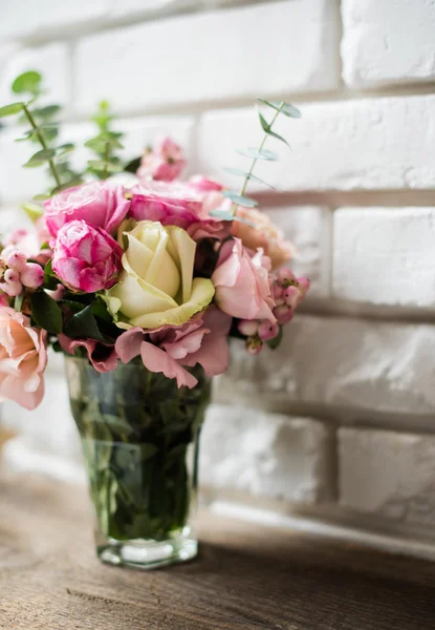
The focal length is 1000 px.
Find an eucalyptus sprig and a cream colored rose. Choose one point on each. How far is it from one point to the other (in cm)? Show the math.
Eucalyptus sprig: pixel (255, 159), depth ≈ 63.8 cm
Cream colored rose: pixel (157, 278), depth ≈ 59.2 cm
Offset across the image ≈ 9.8 cm
Depth offset = 63.8 - 59.2 = 4.6 cm
Distance = sqrt(offset across the image^2 + depth offset^2) = sqrt(9.8^2 + 4.6^2) = 10.8 cm
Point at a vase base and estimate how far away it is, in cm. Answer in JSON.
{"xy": [147, 552], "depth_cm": 66.9}
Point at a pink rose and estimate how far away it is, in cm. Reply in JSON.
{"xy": [181, 347], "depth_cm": 59.9}
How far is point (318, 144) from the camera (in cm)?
69.8
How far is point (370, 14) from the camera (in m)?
0.663
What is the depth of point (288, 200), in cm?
72.7
